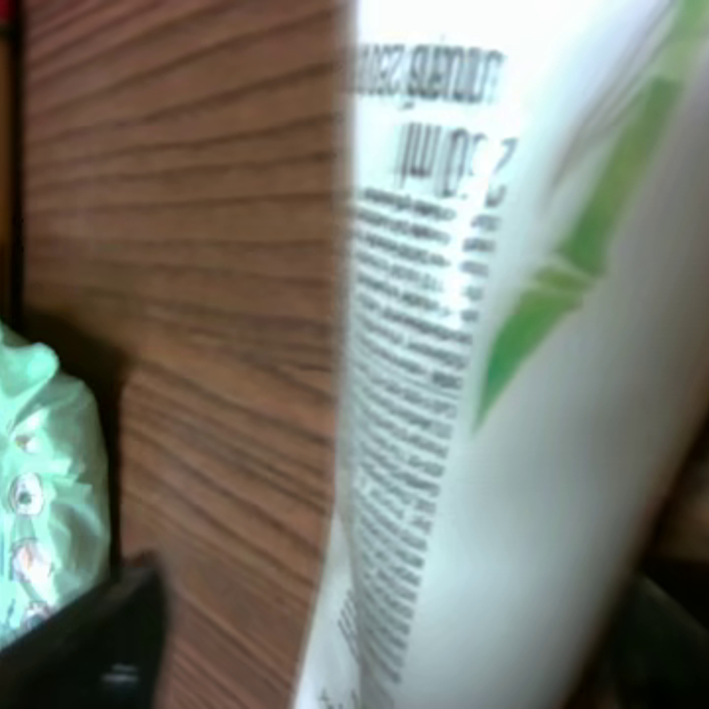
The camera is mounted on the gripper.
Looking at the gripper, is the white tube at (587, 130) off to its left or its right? My answer: right.
